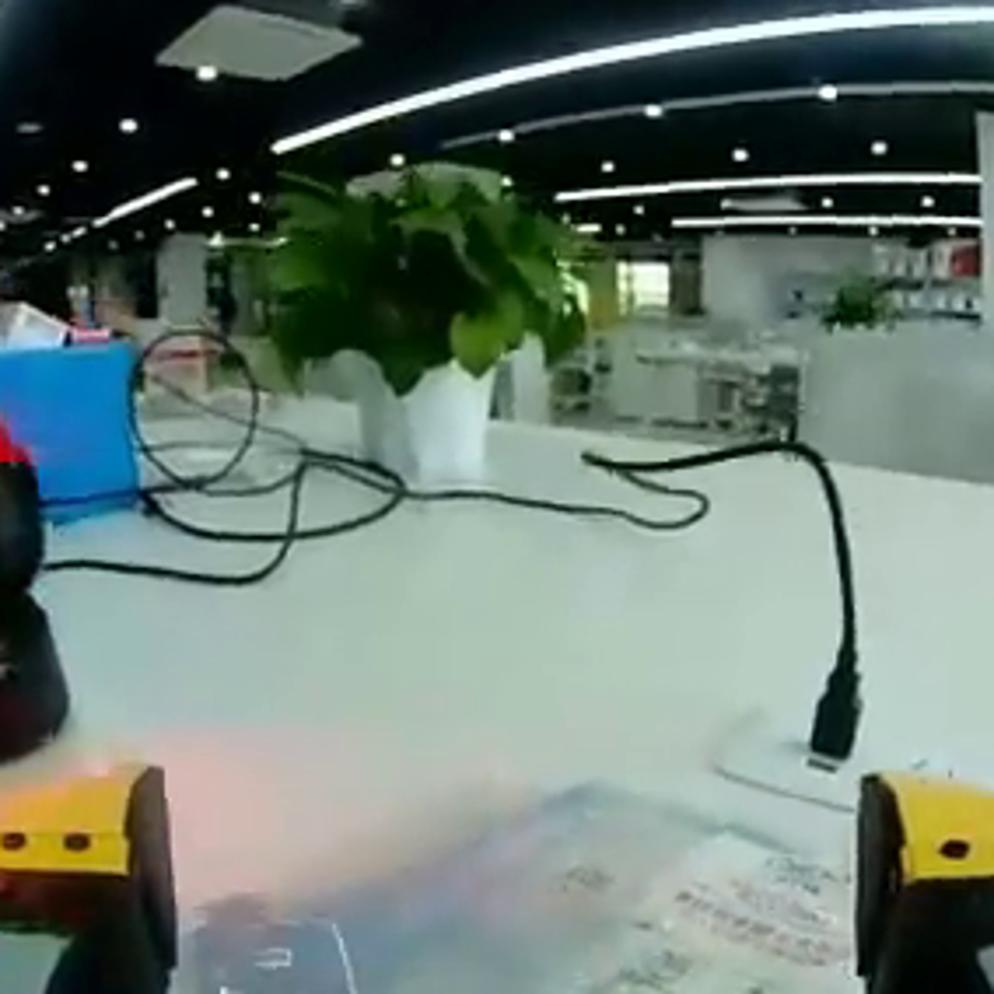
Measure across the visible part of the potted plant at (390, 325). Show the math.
True size ≈ 29.6 cm
Endpoints: (271, 325), (582, 325)
Apparent size = 582 - 271 = 311 px
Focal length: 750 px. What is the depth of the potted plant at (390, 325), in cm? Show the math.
Distance from the camera = focal length · true size / apparent size = 750 · 29.6 / 311 = 71.4 cm
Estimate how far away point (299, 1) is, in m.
3.312
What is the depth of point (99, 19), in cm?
320.4
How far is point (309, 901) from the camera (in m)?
0.180
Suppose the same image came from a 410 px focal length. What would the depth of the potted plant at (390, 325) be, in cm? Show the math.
Distance from the camera = focal length · true size / apparent size = 410 · 29.6 / 311 = 39.0 cm
